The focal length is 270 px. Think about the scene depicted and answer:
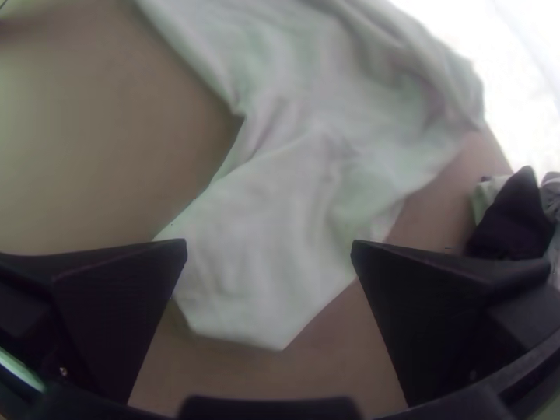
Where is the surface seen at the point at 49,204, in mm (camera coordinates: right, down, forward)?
(-212, 3, 179)

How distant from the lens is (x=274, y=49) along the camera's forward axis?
26.6 cm

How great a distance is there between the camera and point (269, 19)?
0.901 ft

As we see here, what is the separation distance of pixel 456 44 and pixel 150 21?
1.915 ft

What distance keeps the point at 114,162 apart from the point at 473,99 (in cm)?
41.9

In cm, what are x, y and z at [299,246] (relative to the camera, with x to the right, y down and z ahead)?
(1.7, 3.2, 23.4)

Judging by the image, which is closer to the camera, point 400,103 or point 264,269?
point 264,269

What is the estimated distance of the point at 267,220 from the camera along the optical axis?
230 mm

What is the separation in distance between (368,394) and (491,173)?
0.375m

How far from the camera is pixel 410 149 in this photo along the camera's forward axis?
29.0cm

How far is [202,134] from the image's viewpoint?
0.751ft

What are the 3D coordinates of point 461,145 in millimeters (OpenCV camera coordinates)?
(273, -87, 324)

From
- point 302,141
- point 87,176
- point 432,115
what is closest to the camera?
point 87,176

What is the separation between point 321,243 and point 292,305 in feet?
0.203

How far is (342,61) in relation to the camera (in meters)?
0.289

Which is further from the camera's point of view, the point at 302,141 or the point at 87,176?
the point at 302,141

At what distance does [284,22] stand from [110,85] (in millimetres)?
224

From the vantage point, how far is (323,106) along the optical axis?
10.54 inches

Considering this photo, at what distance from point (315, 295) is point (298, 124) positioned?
0.538 ft

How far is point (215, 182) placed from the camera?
0.727 feet

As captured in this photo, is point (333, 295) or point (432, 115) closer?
point (333, 295)

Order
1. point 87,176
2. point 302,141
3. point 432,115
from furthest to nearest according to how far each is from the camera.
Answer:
point 432,115
point 302,141
point 87,176

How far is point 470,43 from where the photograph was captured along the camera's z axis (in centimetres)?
37.6
